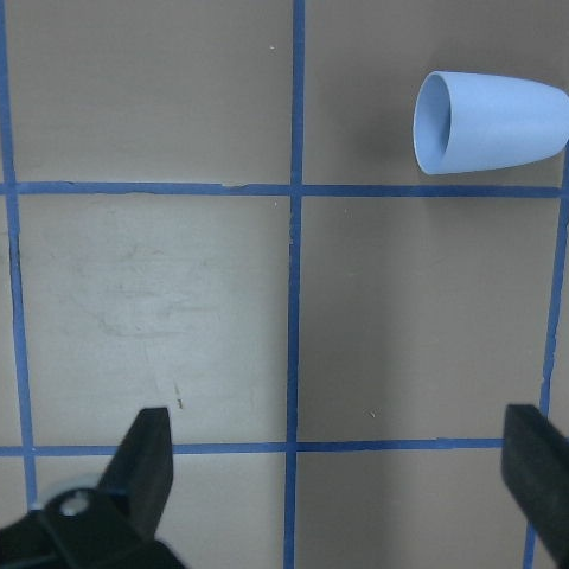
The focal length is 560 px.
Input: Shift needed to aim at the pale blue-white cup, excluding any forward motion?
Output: 4 inches to the right / 4 inches up
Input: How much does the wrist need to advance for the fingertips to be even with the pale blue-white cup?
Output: ~11 inches
